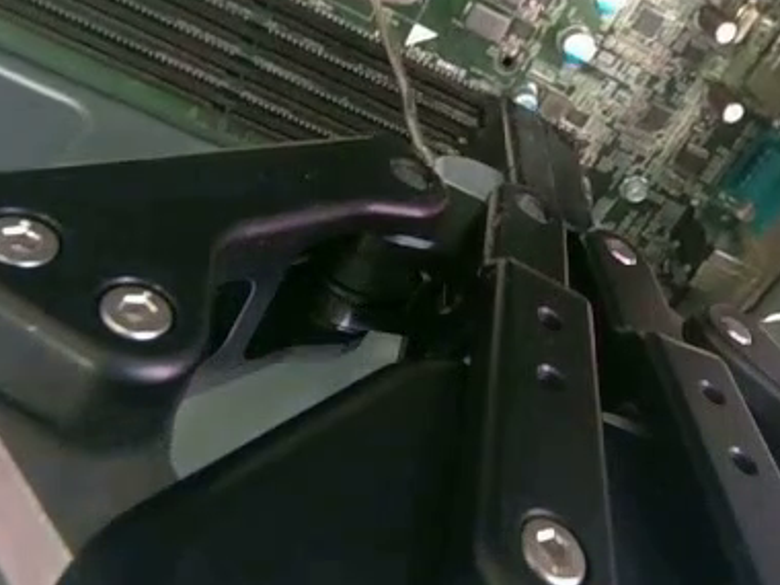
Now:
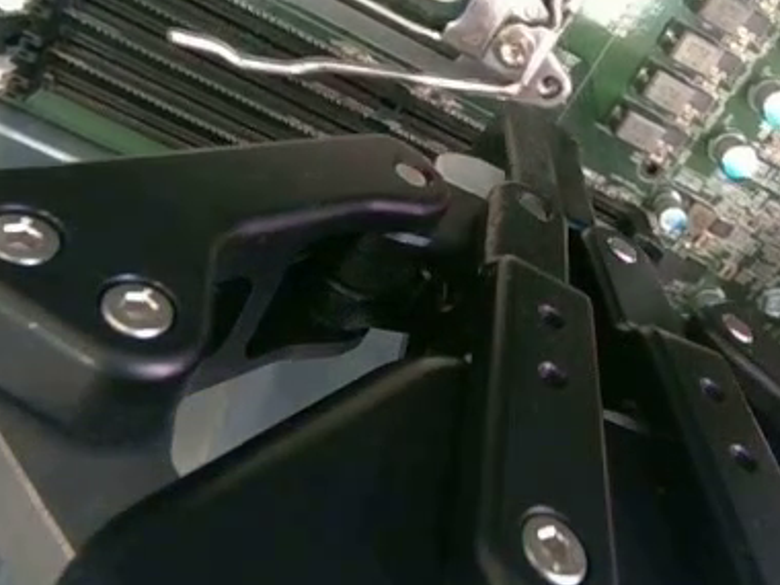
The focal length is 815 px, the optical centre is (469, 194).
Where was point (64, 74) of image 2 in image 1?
out of view
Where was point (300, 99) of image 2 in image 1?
[186, 4]
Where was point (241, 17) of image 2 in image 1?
out of view
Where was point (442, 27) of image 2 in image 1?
out of view
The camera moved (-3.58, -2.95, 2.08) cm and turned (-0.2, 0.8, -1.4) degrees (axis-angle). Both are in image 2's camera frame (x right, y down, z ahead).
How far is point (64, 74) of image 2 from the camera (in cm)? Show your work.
Match in image 1: out of view, so can't triangulate
Estimated depth ≈ 17.8 cm
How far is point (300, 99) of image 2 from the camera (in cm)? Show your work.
Match in image 1: (186, 4)
Lens distortion: small
Without the rotation = (186, 4) rotated by (0.2, -0.8, 1.4) degrees = (178, -7)
Parallax in x = 178 - 300 = -122 px
Pixels from centre = 178 - 469 = -291 px
Depth = (focal length * move right - pixels from centre * move ahead) / parallax = (815 * (-3.58) - (-291) * 2.08) / (-122) = (-2917.7 - (-605.28)) / (-122) = -2312.42 / (-122) = 19.0 cm
